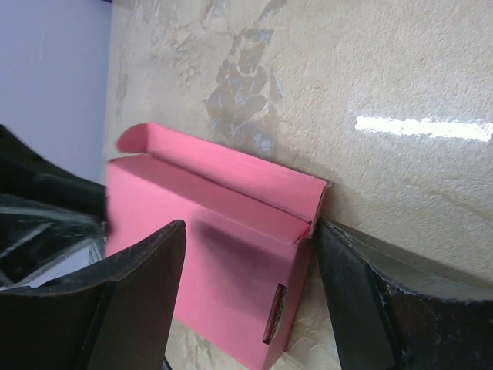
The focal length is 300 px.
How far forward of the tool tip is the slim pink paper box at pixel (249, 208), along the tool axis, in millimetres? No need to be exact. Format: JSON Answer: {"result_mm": 8}
